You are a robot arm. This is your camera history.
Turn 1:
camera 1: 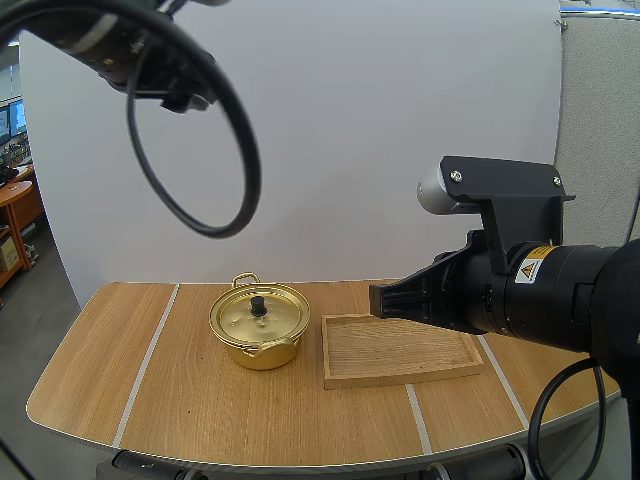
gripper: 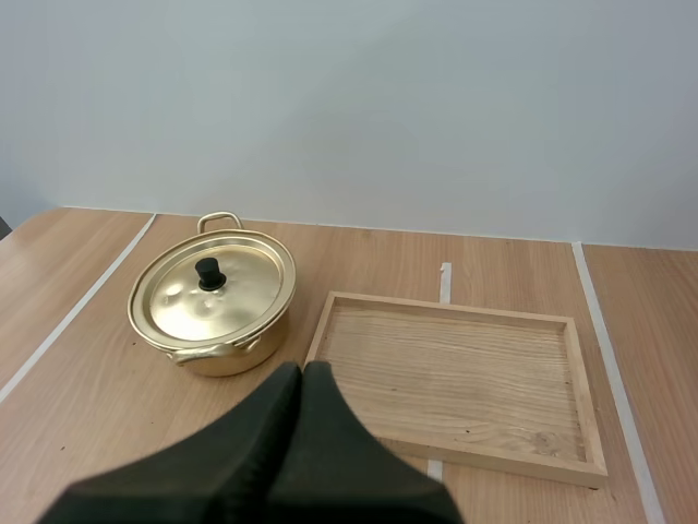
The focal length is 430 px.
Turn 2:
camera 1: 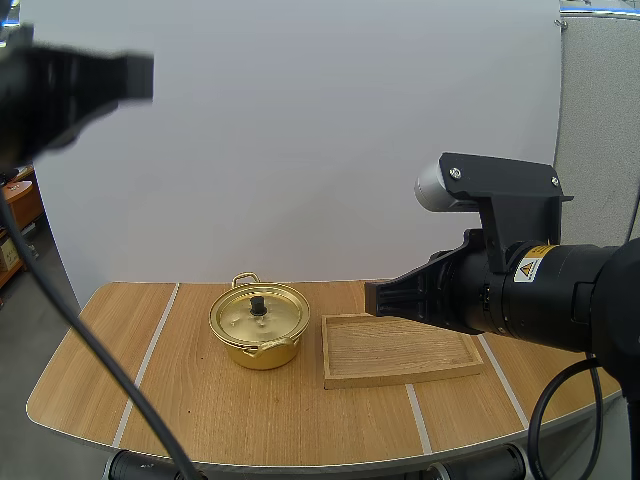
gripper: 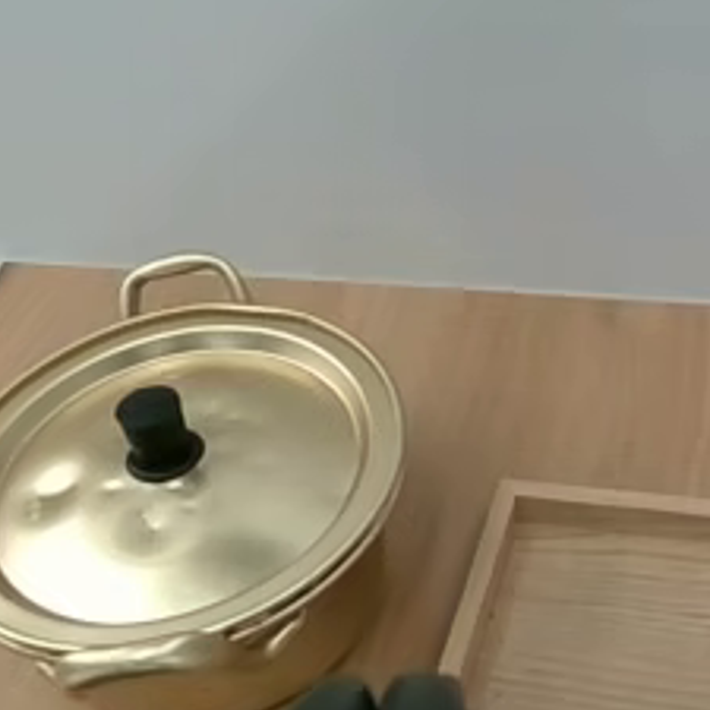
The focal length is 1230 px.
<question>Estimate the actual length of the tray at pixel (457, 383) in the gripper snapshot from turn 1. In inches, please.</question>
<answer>About 10.3 inches</answer>
